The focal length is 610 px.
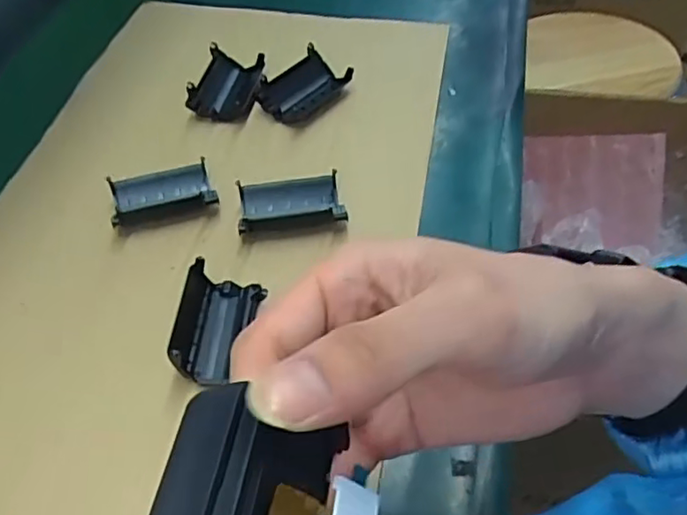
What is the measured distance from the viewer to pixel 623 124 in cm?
74.7

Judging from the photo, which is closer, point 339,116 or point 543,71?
point 339,116

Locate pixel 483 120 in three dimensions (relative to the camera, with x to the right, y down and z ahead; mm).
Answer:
(109, -107, 487)

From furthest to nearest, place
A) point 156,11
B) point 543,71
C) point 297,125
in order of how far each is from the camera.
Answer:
point 543,71 > point 156,11 > point 297,125

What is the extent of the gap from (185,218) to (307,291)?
252mm

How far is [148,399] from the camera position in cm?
35.6

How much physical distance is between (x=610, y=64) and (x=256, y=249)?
940mm

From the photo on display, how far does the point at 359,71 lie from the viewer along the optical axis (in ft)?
1.93

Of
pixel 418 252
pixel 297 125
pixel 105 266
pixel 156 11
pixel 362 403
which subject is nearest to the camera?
pixel 362 403

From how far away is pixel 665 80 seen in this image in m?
1.08

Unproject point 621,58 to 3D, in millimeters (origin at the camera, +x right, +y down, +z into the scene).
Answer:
(488, -351, 1114)

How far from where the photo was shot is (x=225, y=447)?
0.15 meters

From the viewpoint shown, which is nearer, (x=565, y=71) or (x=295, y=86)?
(x=295, y=86)

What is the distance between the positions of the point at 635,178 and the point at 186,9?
0.53 metres

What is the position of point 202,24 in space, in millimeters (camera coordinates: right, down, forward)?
(-145, -237, 619)

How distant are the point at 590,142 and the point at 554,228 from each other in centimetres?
10.9

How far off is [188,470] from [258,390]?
0.03 meters

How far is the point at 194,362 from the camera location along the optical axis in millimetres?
334

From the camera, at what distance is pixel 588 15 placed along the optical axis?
48.25 inches

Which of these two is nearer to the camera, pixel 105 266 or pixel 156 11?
pixel 105 266

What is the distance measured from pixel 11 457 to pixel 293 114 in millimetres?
317

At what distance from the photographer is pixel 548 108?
74.0 cm

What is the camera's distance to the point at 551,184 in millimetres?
795
